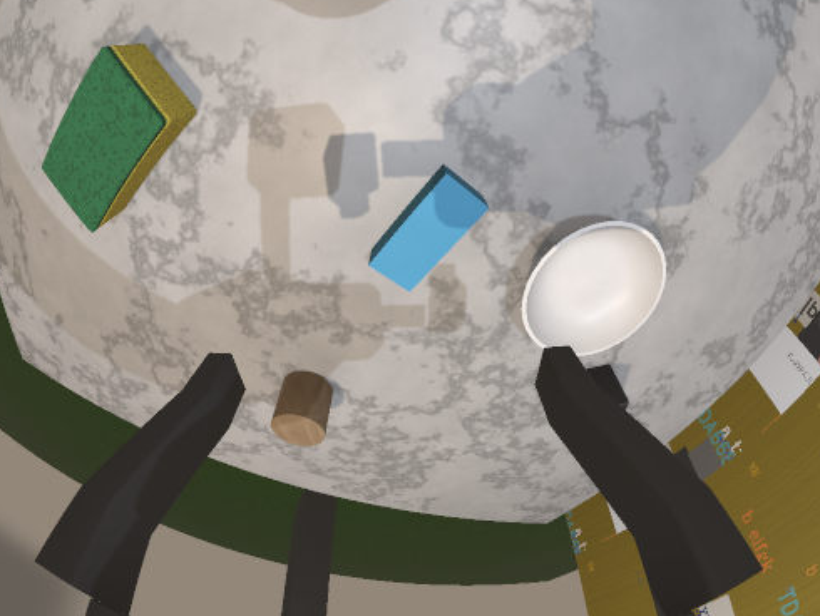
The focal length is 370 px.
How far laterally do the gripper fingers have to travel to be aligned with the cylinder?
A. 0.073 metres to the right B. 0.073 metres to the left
B. 0.073 metres to the left
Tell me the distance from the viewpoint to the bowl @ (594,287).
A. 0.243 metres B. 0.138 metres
A. 0.243 metres
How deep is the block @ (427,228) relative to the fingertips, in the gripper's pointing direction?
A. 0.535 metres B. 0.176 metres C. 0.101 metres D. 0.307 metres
C. 0.101 metres
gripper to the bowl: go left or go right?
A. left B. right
B. right
